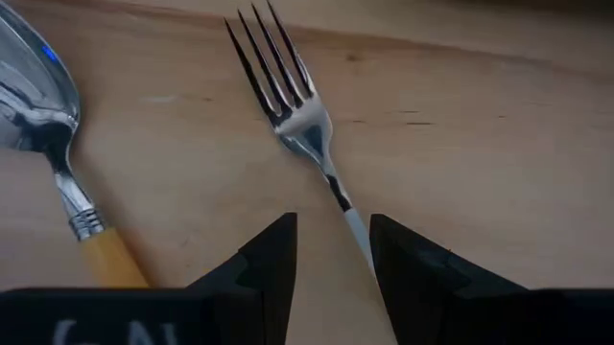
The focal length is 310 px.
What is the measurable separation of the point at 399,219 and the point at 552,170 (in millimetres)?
64

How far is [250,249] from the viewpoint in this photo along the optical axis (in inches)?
2.95

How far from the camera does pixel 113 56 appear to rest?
0.384 feet

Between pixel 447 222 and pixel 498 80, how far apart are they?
5.9cm

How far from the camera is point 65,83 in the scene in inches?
4.51

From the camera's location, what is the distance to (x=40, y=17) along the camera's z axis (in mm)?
116

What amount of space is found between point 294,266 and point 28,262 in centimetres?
11.0

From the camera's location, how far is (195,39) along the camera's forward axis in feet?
0.38

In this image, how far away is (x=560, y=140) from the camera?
12.1cm

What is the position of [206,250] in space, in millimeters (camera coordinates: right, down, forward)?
(-40, 30, 122)

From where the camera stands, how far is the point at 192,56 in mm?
117

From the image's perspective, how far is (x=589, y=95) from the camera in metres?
0.12

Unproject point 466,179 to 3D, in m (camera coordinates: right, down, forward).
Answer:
(0.062, 0.002, 0.121)

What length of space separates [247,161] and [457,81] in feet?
0.28
